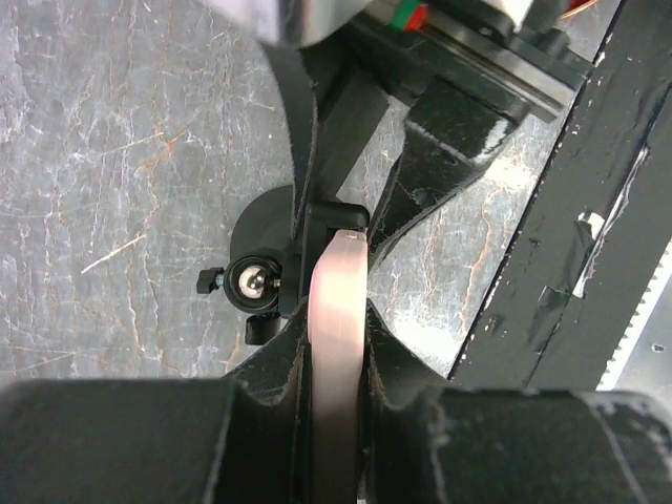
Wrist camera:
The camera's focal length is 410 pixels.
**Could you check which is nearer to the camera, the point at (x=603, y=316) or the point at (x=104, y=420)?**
The point at (x=104, y=420)

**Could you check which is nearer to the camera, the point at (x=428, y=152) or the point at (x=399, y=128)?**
The point at (x=428, y=152)

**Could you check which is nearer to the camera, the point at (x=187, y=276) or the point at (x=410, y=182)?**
The point at (x=410, y=182)

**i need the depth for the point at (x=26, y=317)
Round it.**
37cm

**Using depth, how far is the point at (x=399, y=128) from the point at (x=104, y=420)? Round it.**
33cm

